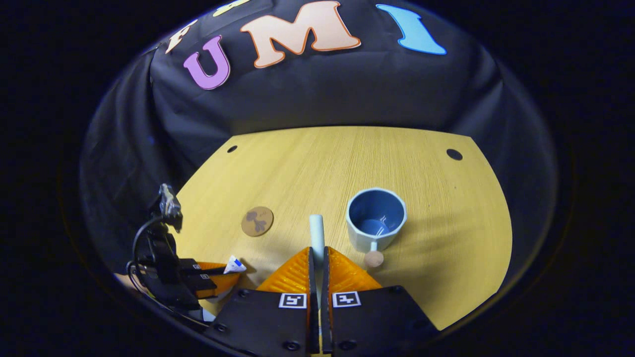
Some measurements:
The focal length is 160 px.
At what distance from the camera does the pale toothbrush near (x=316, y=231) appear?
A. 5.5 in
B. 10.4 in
A. 5.5 in
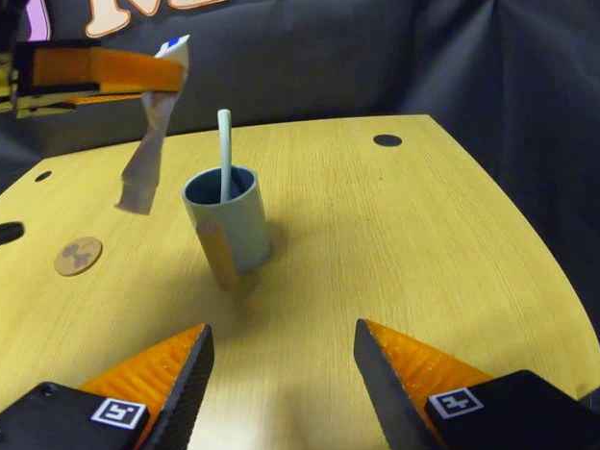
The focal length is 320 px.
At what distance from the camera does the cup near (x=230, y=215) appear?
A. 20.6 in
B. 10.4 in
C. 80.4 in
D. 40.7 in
B. 10.4 in
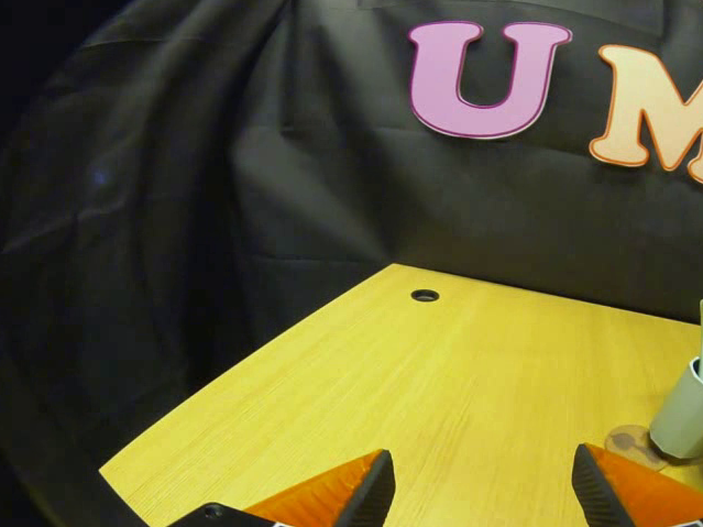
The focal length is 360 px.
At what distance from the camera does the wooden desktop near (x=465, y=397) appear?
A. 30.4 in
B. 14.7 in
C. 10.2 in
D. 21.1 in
B. 14.7 in
